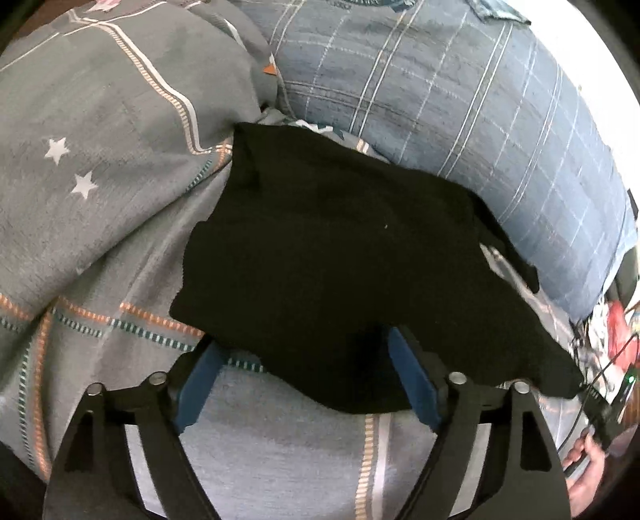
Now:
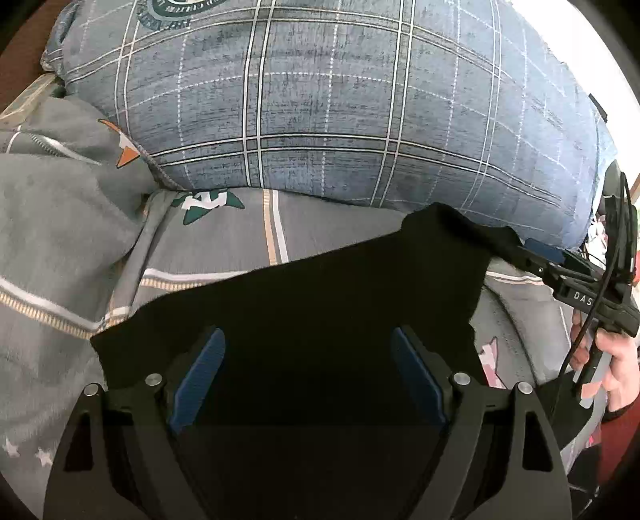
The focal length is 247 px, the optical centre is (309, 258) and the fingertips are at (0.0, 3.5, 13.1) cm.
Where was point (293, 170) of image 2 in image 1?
[385, 135]
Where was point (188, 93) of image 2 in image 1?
[333, 51]
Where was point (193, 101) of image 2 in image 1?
[335, 58]
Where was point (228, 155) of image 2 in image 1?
[345, 104]
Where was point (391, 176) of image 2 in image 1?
[450, 170]
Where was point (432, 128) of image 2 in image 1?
[488, 148]
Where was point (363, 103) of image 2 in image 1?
[447, 111]
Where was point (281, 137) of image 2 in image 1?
[386, 108]
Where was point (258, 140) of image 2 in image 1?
[370, 103]
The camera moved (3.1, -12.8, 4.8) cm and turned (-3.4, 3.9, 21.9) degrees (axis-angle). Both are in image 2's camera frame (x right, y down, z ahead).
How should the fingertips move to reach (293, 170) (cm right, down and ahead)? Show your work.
Same point in image 1: (385, 135)
Lens distortion: too large to triangulate
Depth ≈ 26.8 cm
Right of the camera ≈ -1.8 cm
Down from the camera ≈ -10.0 cm
Offset = (right, down, depth) − fingertips = (-1.8, -10.0, 26.8) − (0.0, 3.5, 13.1) = (-1.8, -13.5, 13.7) cm
Is that point where the fingertips would close? no
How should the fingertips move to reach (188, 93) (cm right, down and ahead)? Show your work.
Same point in image 1: (333, 51)
Lens distortion: too large to triangulate
Depth ≈ 20.0 cm
Right of the camera ≈ -13.3 cm
Down from the camera ≈ -18.0 cm
Offset = (right, down, depth) − fingertips = (-13.3, -18.0, 20.0) − (0.0, 3.5, 13.1) = (-13.3, -21.5, 6.9) cm
Is that point where the fingertips would close? no
